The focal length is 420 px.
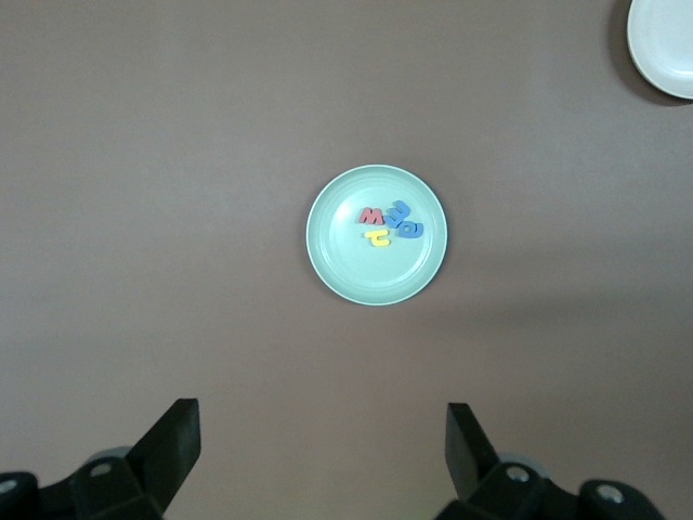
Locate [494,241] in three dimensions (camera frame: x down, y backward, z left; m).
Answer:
(-0.034, -0.613, -0.211)

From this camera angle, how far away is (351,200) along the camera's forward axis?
23.99 inches

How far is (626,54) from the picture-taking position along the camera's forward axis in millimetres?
575

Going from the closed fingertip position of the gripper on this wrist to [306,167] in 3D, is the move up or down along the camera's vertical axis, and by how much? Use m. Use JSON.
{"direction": "up", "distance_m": 0.204}

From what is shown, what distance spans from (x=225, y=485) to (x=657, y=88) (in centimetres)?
87.3

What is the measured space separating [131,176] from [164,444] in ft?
1.976

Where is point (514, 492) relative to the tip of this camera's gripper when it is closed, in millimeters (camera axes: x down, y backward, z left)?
(-8, 66, -49)

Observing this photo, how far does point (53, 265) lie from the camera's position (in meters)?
0.649

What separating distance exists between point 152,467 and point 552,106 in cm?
64.5

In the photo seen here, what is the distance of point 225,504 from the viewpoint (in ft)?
2.251

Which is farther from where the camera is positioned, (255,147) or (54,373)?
(54,373)

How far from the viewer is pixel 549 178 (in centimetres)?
59.9

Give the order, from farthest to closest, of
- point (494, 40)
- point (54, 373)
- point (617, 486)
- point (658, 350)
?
point (54, 373) > point (658, 350) > point (494, 40) > point (617, 486)

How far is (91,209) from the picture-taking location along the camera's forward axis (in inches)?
25.01

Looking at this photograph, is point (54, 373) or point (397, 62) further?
point (54, 373)

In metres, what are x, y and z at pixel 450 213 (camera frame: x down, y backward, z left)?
(-0.074, -0.611, -0.147)

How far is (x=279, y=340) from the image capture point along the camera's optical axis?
2.124 ft

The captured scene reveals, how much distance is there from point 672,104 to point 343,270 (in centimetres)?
51.5

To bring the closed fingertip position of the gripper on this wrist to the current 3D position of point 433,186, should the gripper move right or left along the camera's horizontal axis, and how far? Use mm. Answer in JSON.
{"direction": "right", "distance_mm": 132}

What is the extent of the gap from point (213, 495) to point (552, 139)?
763 millimetres

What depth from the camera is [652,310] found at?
61.5 cm

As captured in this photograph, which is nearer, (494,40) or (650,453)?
(494,40)

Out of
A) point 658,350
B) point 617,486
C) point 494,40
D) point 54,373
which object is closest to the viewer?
point 617,486

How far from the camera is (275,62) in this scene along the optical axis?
597 mm

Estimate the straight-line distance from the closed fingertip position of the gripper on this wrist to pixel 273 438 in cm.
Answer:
55.9

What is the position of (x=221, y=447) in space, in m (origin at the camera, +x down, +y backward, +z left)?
(0.296, -0.674, 0.208)

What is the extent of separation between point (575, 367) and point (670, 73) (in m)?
0.432
